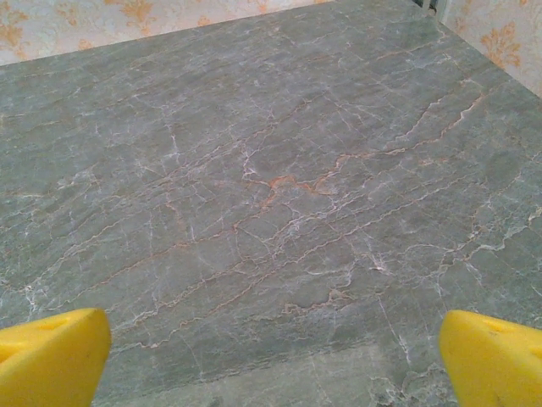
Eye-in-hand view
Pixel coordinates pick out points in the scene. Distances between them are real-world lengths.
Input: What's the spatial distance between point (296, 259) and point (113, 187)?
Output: 13.8 cm
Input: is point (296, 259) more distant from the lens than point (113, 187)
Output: no
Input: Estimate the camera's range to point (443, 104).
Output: 24.9 cm
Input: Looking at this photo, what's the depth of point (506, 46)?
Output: 33.4 cm
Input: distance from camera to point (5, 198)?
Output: 22.8 cm
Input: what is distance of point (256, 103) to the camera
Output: 27.1 cm
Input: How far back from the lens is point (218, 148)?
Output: 24.1 cm
